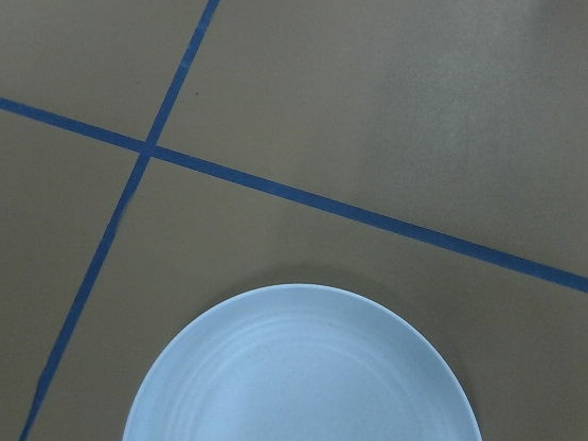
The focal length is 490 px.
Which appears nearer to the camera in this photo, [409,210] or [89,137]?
[409,210]

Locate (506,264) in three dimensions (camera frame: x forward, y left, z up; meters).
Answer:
(0.341, -0.150, -0.031)

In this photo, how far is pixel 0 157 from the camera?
0.412m

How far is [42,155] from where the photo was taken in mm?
407

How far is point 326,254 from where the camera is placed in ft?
1.182

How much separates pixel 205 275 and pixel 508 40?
29.4cm

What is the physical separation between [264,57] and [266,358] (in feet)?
0.772

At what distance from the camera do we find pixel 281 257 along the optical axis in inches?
14.32

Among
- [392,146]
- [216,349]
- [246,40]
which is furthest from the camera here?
[246,40]

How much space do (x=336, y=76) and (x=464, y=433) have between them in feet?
0.883

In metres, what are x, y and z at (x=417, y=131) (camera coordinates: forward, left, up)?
(0.368, -0.094, 0.067)

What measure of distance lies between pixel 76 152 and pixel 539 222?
0.361 meters

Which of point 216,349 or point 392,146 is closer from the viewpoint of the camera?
point 216,349

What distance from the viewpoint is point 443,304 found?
343mm

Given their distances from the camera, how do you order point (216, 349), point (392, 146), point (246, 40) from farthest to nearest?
1. point (246, 40)
2. point (392, 146)
3. point (216, 349)

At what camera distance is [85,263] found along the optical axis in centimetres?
38.2

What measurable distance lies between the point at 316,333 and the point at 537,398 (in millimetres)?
152

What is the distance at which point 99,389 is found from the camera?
0.361 m

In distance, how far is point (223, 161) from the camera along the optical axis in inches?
15.13

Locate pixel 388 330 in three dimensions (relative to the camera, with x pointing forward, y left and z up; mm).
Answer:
(326, -63, -73)

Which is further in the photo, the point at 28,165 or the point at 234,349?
the point at 28,165

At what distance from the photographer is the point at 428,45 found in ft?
1.248

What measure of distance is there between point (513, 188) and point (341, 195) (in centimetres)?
12.4
